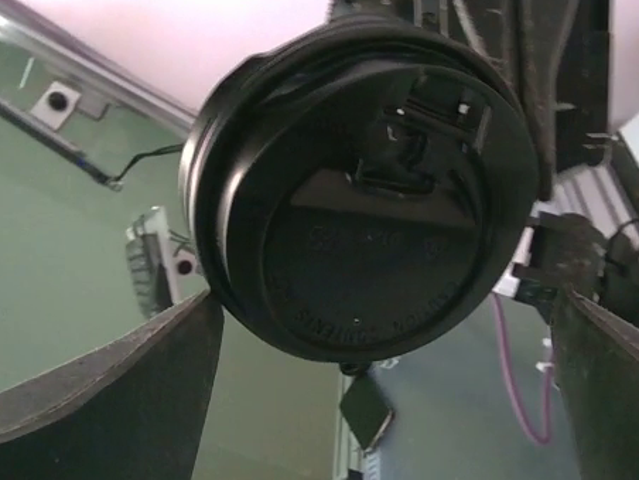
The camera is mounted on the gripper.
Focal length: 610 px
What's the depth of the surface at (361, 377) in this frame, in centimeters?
98.9 centimeters.
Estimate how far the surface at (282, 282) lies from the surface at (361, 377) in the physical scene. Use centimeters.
87.7 centimeters.
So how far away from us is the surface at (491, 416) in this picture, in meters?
0.683 meters.
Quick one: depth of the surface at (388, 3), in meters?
0.293 meters.
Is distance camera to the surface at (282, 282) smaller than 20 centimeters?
Yes.
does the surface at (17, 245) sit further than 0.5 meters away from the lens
Yes.
